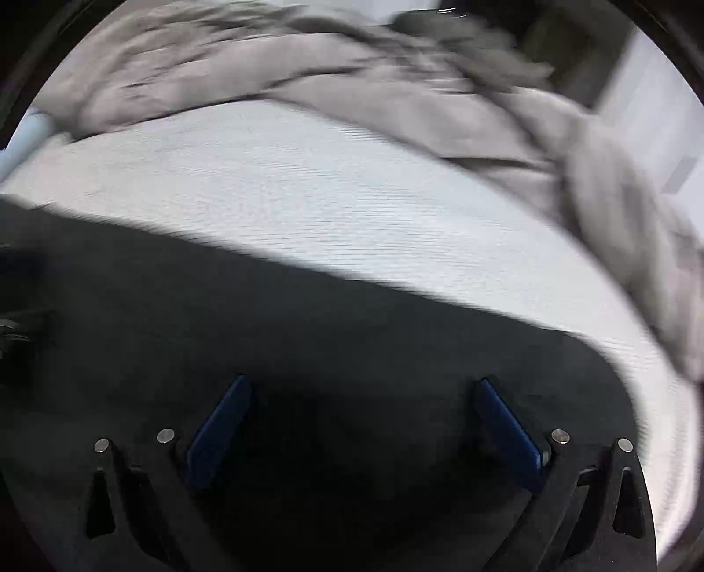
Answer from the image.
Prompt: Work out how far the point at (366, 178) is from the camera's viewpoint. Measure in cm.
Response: Roughly 27.5 centimetres.

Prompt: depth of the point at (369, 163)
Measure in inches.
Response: Roughly 11.8 inches.

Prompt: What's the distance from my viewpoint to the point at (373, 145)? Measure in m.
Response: Roughly 0.340 metres.

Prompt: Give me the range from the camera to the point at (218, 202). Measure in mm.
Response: Roughly 208 millimetres.

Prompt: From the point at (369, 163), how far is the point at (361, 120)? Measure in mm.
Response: Roughly 120 millimetres.

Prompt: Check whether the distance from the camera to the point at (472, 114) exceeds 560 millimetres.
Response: No.

